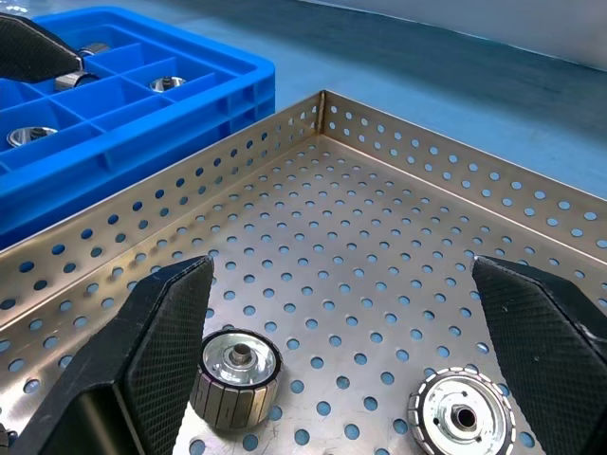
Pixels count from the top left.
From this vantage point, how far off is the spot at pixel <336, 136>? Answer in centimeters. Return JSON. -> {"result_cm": 31.8}
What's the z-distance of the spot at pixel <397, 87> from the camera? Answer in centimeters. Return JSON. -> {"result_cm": 39.5}
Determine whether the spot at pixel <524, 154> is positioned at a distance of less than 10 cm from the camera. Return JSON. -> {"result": false}
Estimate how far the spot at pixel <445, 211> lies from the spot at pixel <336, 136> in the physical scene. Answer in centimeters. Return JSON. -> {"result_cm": 11.3}
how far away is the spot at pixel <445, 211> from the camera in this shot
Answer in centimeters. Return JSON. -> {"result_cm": 26.2}
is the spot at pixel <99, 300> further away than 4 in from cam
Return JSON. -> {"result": true}
